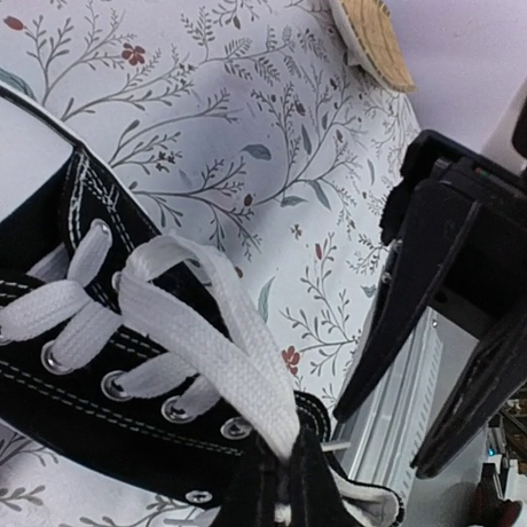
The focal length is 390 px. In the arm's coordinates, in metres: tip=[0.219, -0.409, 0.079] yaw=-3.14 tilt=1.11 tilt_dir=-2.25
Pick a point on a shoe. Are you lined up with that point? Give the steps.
Shoe: pixel (71, 321)
Where the gripper would land if lowered straight down: (233, 437)
Offset right in the picture ≈ -0.048 m
Offset up in the picture ≈ 0.029 m
Picture right, in the arm's axes = (cos(yaw), sin(yaw)) = (cos(-3.14), sin(-3.14)) = (-1.000, -0.002)
Picture up, in the arm's axes = (-sin(yaw), cos(yaw)) = (0.002, -1.000)
Move = offset right * picture right + offset up * picture up = -0.048 * (-1.000, -0.002) + 0.029 * (0.002, -1.000) = (0.048, -0.029) m
Goal = tip + move = (0.219, -0.409) + (0.048, -0.029) = (0.267, -0.438) m
Distance to move = sqrt(0.048^2 + (-0.029)^2) = 0.056 m
Lined up (within 0.02 m)? 0.056 >= 0.02, so no
